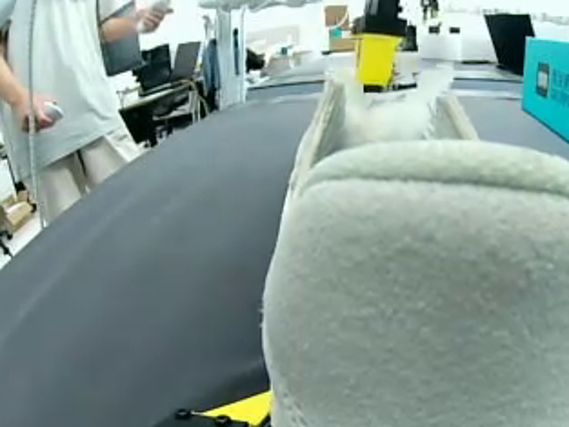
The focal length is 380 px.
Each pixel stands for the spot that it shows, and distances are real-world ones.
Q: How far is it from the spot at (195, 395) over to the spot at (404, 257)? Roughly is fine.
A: approx. 147 millimetres
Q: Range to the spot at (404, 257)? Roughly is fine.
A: approx. 53 millimetres
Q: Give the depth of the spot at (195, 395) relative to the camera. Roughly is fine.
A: approx. 162 millimetres
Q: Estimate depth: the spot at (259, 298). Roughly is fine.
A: approx. 217 millimetres
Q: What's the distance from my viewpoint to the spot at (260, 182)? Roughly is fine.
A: approx. 389 millimetres
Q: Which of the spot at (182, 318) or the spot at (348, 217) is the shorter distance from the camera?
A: the spot at (348, 217)
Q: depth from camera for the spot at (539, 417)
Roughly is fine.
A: approx. 45 millimetres
